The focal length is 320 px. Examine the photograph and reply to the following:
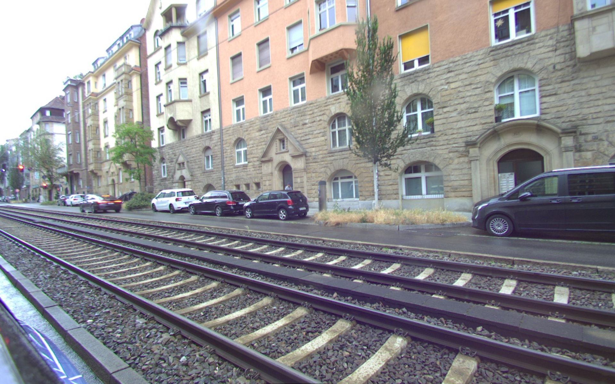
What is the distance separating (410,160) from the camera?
1591 cm

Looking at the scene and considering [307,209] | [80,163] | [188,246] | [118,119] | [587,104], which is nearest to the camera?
[188,246]

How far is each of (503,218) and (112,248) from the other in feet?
36.9

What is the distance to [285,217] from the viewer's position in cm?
1548

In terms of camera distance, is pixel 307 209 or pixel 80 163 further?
pixel 80 163

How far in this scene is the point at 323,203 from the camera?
16.7 meters

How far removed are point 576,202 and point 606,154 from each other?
502 cm

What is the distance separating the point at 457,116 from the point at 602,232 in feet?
25.8

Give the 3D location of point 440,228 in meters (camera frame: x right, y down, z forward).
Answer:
(4.84, 1.29, 11.23)

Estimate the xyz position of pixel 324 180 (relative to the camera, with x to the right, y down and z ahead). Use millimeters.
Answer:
(1345, -649, 19446)

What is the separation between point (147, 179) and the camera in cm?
3757

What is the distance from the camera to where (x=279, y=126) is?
846 inches

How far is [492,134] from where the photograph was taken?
44.3 ft

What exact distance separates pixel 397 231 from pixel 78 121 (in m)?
57.5

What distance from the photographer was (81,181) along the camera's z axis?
51.3m

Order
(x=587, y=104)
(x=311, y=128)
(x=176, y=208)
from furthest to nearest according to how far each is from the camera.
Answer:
1. (x=176, y=208)
2. (x=311, y=128)
3. (x=587, y=104)

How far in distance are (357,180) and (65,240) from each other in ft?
45.6

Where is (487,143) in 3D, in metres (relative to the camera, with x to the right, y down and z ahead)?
(7.93, -1.96, 13.72)

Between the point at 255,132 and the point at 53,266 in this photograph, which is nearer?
the point at 53,266

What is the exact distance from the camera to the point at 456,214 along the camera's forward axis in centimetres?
1195

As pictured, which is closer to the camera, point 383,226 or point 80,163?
point 383,226

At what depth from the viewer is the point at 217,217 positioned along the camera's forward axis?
19.0m

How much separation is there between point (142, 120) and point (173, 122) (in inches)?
378
